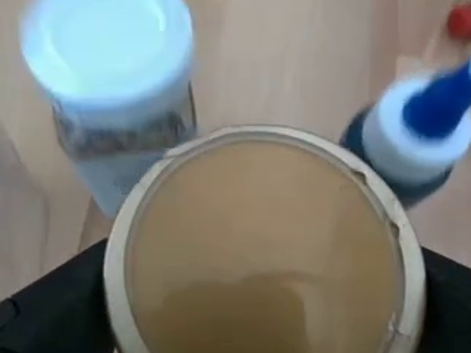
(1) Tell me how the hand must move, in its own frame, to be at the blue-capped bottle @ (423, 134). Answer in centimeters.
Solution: 4.6 cm to the right, 2.4 cm up and 2.8 cm forward.
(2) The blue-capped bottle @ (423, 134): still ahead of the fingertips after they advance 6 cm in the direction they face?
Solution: No.
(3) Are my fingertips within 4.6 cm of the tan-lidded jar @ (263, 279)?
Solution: Yes.
